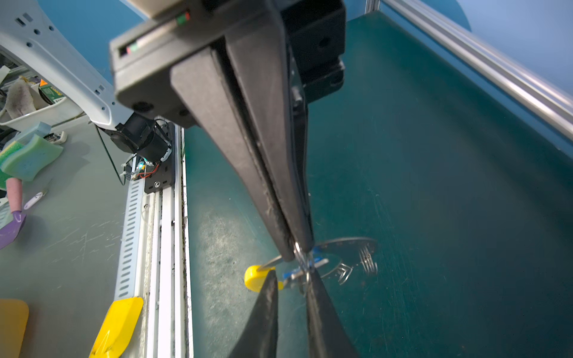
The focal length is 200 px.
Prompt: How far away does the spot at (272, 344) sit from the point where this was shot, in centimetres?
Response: 6.4 centimetres

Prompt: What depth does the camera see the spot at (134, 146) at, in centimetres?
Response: 42.5 centimetres

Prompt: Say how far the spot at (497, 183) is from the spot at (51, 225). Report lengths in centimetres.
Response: 94.9 centimetres

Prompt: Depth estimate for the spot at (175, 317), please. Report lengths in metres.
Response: 0.343 metres

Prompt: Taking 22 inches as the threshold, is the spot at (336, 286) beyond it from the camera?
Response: no

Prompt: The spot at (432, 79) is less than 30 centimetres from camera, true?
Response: no

